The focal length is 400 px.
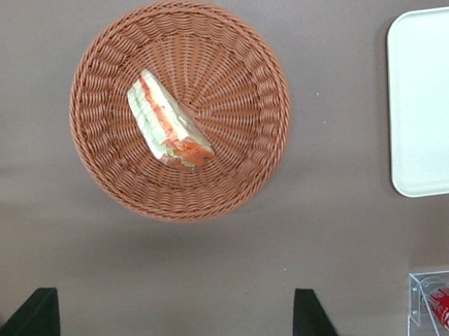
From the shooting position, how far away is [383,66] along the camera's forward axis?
57.7cm

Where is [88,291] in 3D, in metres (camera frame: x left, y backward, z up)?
(0.221, -0.639, -0.200)

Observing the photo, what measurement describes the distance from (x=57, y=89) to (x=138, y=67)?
12.6cm

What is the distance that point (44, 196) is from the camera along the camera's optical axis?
0.604 meters

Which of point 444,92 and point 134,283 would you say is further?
point 134,283

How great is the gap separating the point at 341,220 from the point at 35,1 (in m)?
0.548

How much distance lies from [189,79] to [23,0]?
25.7 centimetres

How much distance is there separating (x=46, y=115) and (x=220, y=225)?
30.9 cm

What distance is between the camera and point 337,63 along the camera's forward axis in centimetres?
57.4

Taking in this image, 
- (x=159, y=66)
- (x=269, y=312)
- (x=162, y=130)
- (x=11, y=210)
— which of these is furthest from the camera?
(x=269, y=312)

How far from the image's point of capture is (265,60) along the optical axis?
0.517 m

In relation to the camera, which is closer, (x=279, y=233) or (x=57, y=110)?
(x=57, y=110)

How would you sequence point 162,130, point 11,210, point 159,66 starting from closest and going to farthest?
point 162,130 → point 159,66 → point 11,210

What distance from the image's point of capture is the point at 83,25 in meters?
0.555

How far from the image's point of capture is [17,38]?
0.556m

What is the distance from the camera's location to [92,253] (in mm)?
625

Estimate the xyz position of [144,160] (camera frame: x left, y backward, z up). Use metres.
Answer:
(0.118, -0.583, 0.011)

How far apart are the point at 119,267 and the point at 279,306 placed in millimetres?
264

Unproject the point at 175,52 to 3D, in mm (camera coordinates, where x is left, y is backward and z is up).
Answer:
(69, -555, 162)

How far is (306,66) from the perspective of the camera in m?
0.574

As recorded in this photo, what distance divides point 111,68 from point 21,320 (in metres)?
0.472

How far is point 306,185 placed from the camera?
61.0 centimetres

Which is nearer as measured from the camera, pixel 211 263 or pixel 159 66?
pixel 159 66
